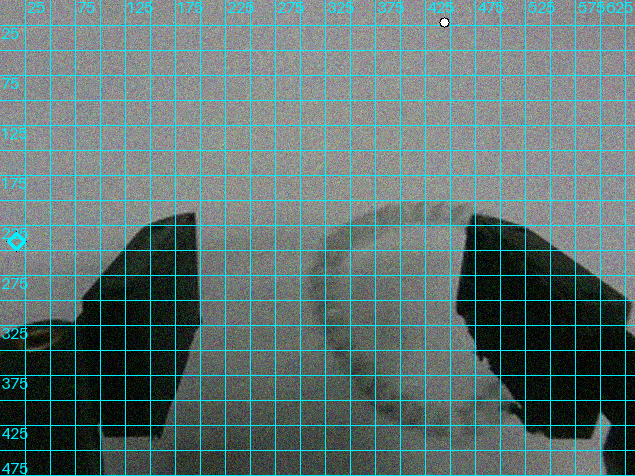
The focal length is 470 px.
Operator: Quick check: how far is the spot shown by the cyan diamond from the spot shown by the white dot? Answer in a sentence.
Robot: The spot shown by the cyan diamond and the spot shown by the white dot sit about 0.173 metres from each other.
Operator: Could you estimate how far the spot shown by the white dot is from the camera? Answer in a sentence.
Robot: Seen from the camera, the spot shown by the white dot lies at a depth of 0.191 metres.
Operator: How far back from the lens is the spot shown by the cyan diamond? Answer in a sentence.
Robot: Looking through the camera, the spot shown by the cyan diamond is about 0.120 metres away.
